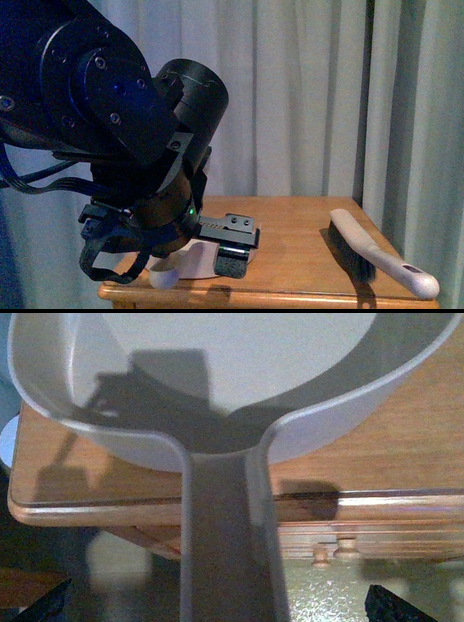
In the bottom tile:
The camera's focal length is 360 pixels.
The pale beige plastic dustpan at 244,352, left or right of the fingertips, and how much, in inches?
0.9 in right
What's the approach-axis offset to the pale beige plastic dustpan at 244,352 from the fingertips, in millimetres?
149 mm
